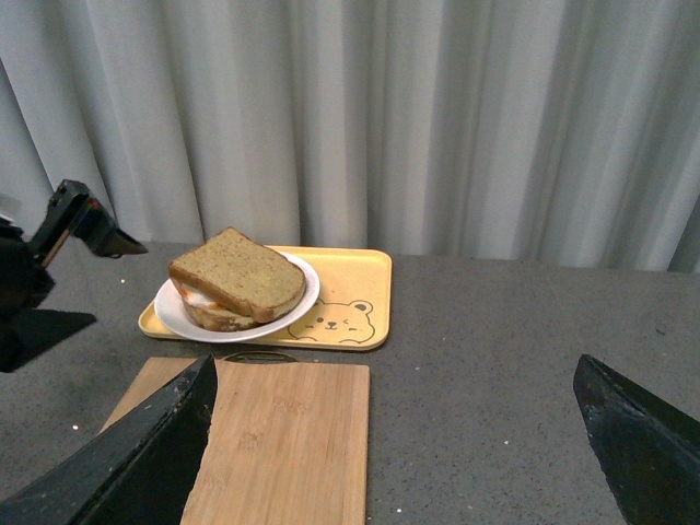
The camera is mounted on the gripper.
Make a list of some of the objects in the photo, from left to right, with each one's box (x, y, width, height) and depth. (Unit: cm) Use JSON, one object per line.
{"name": "gray curtain", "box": [0, 0, 700, 271], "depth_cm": 62.9}
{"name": "wooden cutting board", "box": [104, 358, 266, 167], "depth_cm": 37.9}
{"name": "yellow bear tray", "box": [139, 246, 253, 105], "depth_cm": 57.0}
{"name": "white plate", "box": [154, 253, 166, 89], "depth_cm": 53.9}
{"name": "sandwich", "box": [168, 228, 137, 103], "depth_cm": 51.0}

